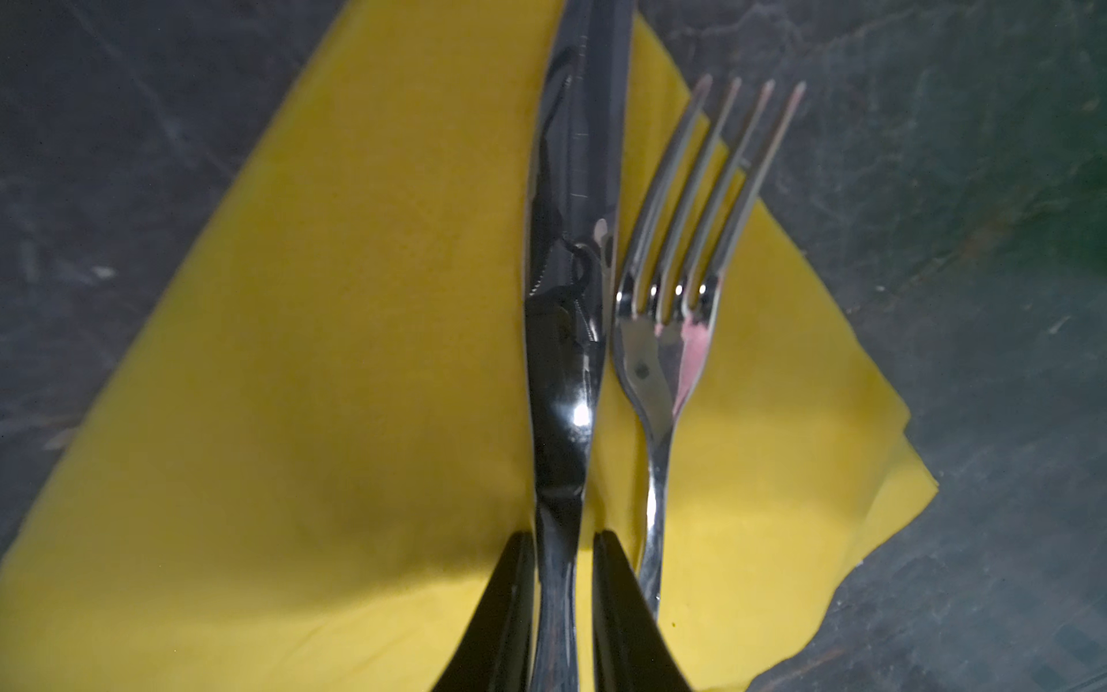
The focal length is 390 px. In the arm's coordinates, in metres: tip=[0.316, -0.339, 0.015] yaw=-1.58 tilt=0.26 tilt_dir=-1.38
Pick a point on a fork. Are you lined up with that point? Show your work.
Fork: pixel (665, 359)
Going straight down, the gripper lands at: (555, 559)
Gap right in the image: about 0.024 m
Gap up in the image: about 0.047 m
Image right, in the arm's axes = (cos(yaw), sin(yaw)) = (cos(-1.58), sin(-1.58)) = (-0.009, -1.000)
Image up, in the arm's axes = (-sin(yaw), cos(yaw)) = (1.000, -0.009)
Move = gap right * image right + gap up * image up = 0.024 * (-0.009, -1.000) + 0.047 * (1.000, -0.009) = (0.047, -0.024) m
New position = tip + move = (0.316, -0.339) + (0.047, -0.024) = (0.363, -0.363) m
Distance to move = sqrt(0.047^2 + (-0.024)^2) = 0.053 m
Lined up (within 0.02 m)? 0.053 >= 0.02, so no
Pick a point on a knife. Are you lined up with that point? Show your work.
Knife: pixel (569, 300)
Going straight down, the gripper lands at: (555, 559)
Gap right in the image: about 0.003 m
Gap up in the image: about 0.061 m
Image right, in the arm's axes = (cos(yaw), sin(yaw)) = (cos(-1.58), sin(-1.58)) = (-0.009, -1.000)
Image up, in the arm's axes = (-sin(yaw), cos(yaw)) = (1.000, -0.009)
Move = gap right * image right + gap up * image up = 0.003 * (-0.009, -1.000) + 0.061 * (1.000, -0.009) = (0.061, -0.004) m
New position = tip + move = (0.316, -0.339) + (0.061, -0.004) = (0.377, -0.343) m
Distance to move = sqrt(0.061^2 + (-0.004)^2) = 0.061 m
Lined up (within 0.02 m)? 0.061 >= 0.02, so no
